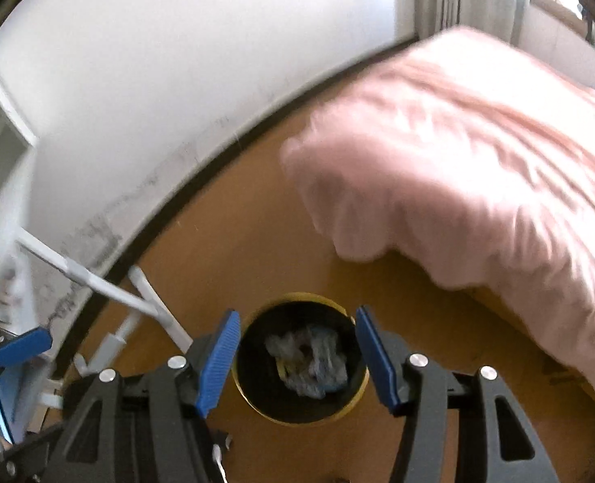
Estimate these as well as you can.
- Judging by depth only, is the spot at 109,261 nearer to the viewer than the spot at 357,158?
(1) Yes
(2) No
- (2) No
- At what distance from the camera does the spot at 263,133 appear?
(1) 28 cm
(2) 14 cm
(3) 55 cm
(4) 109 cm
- (4) 109 cm
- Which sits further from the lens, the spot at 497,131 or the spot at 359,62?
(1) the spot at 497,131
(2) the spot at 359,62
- (2) the spot at 359,62
